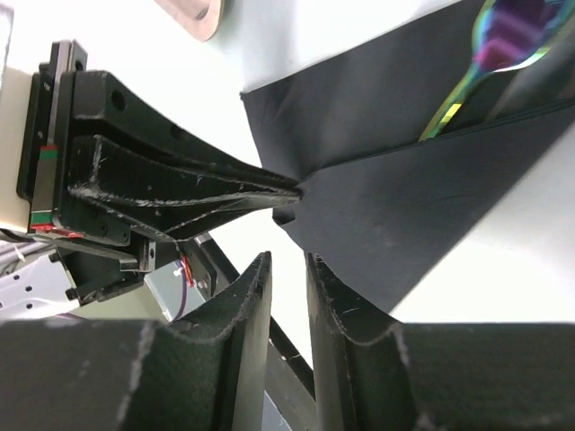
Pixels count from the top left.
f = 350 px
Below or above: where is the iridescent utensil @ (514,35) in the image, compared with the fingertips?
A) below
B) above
B
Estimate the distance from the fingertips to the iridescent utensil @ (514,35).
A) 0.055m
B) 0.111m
B
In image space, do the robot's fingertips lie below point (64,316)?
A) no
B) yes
A
